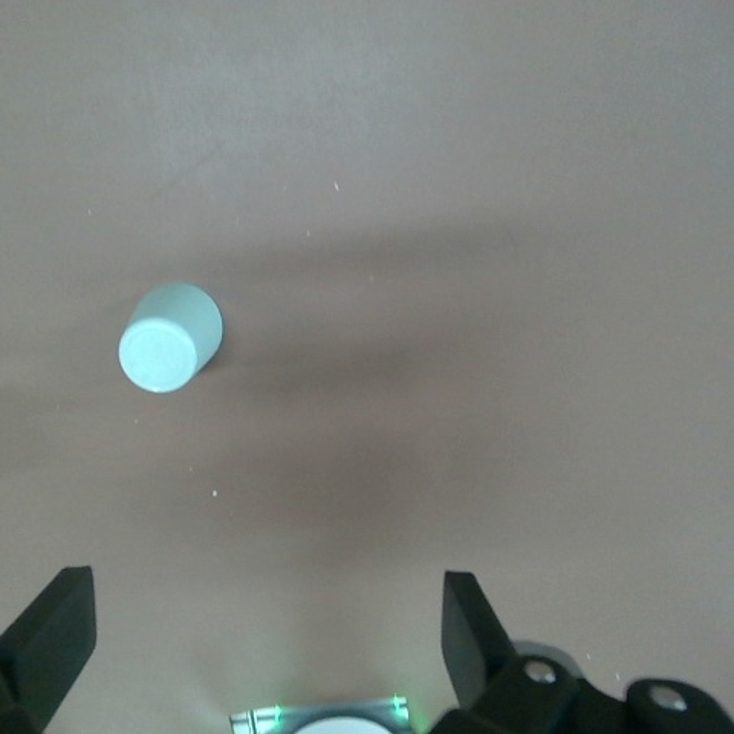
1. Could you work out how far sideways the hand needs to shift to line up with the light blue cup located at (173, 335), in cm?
Looks like 8.6 cm to the left.
